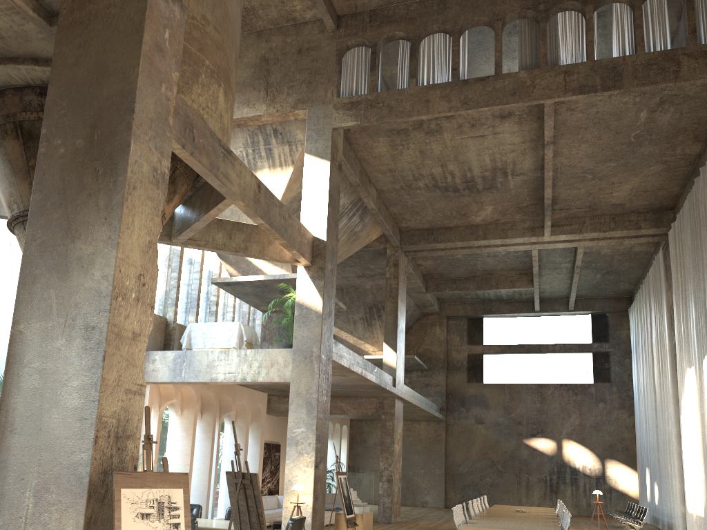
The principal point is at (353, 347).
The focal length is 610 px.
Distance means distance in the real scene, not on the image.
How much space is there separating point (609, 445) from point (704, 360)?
12531 millimetres

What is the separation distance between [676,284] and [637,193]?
2.72 m

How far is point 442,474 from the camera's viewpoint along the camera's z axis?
88.8ft

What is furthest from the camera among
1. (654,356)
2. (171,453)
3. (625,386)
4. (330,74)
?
(171,453)

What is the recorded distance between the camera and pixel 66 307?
5.50 metres

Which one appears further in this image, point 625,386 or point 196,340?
point 625,386

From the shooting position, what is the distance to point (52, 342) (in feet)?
17.9

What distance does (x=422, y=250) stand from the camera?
2042 cm

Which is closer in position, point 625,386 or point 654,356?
point 654,356

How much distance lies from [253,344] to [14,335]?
29.4 feet

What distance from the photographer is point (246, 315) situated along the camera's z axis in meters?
18.9

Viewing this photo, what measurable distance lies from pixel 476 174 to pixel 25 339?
13.0 m

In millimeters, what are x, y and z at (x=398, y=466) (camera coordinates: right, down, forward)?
(1404, 3780, 19127)

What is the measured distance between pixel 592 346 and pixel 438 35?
17357mm

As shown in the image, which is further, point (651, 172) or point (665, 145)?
point (651, 172)

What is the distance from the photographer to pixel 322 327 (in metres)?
12.3

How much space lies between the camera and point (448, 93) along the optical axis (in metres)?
12.4

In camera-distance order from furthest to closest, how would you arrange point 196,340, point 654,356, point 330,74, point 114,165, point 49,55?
point 654,356
point 196,340
point 330,74
point 49,55
point 114,165

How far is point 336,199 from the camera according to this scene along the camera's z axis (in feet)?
43.5

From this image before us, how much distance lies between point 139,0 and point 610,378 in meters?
24.5

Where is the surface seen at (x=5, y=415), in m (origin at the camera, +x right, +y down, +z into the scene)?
(-3.12, 0.62, 5.45)

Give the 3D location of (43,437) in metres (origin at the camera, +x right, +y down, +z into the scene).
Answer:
(-2.70, 0.79, 5.28)

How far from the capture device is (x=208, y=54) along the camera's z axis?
8.90 m
